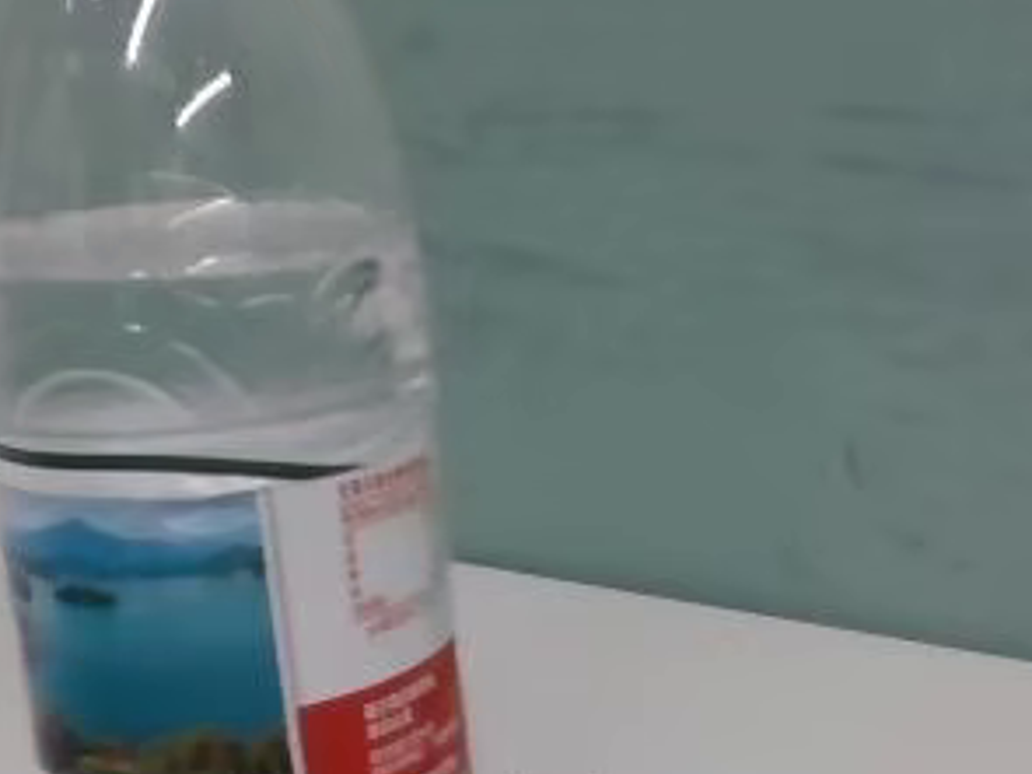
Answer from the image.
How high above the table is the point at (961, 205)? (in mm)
~116mm.
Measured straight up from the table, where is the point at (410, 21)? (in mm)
~167mm.
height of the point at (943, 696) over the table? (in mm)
~0mm.
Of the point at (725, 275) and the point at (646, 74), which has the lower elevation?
The point at (725, 275).
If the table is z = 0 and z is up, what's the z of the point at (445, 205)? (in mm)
~113mm.
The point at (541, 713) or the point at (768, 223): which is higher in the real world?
The point at (768, 223).
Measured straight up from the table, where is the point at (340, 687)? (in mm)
~91mm.
